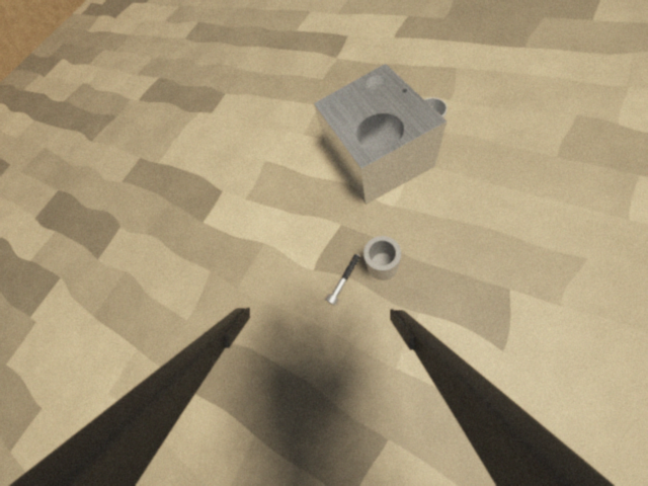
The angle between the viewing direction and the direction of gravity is 25°.
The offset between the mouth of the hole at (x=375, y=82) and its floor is 1cm.
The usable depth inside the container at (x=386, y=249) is 3cm.
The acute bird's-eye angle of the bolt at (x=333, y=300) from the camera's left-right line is 58°.
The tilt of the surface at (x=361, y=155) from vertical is 90°.
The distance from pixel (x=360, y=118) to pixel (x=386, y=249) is 13cm.
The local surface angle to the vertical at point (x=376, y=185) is 0°.
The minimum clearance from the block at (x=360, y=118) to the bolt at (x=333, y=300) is 6cm.
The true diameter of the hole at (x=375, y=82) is 2cm.
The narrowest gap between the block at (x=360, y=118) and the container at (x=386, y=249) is 6cm.
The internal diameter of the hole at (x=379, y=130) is 5cm.
